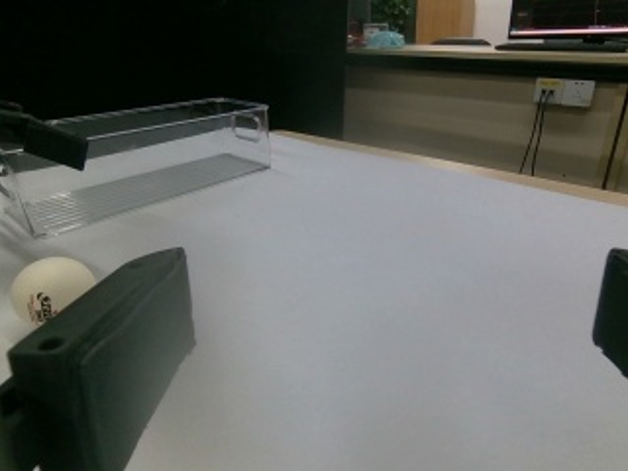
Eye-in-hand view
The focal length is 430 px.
Relative to the camera, point (52, 65) sits at a depth of 0.822 meters.
The ball at (50, 287) lies at roughly 0.234 meters from the camera.
The camera is separated from point (285, 428) by 0.183 meters.
The photo places point (293, 112) at a depth of 1.206 meters.
The photo places point (411, 26) at a depth of 2.231 meters.
A straight line from point (560, 50) to the ball at (50, 287) would be 1.620 meters long.
Comparing how far point (523, 179) and point (560, 50) are from the camera, the nearer is point (523, 179).
